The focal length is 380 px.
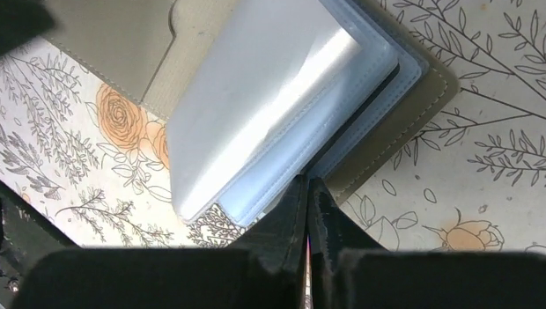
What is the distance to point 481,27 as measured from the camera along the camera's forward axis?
0.112 meters

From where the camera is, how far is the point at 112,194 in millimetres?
240

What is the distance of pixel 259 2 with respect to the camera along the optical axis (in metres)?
0.134

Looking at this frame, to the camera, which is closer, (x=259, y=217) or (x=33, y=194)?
(x=259, y=217)

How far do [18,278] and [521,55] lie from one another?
1.244 feet

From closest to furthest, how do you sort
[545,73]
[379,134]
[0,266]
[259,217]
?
[545,73], [379,134], [259,217], [0,266]

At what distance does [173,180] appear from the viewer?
0.163 meters

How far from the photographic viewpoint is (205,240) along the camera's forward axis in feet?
0.679

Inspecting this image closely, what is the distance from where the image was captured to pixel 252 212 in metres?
0.157

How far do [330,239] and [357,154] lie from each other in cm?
6.4

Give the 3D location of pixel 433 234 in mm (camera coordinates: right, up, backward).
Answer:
(61, -30, -140)

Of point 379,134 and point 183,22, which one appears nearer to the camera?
point 379,134

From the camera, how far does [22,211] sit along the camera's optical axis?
305mm

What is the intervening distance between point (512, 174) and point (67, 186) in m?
0.257

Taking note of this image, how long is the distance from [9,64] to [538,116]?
0.297 m

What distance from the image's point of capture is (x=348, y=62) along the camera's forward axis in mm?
114

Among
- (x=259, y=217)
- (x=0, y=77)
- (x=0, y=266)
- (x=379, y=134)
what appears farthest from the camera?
(x=0, y=266)

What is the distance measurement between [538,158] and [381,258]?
0.111m

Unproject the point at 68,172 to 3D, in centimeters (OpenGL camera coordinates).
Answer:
(-13.1, -1.2, -25.9)

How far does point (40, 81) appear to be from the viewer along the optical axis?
0.809 ft

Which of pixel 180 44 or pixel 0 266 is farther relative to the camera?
pixel 0 266

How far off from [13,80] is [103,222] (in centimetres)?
11.1

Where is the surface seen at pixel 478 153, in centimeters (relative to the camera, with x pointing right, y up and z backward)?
(7.0, 0.0, -12.3)
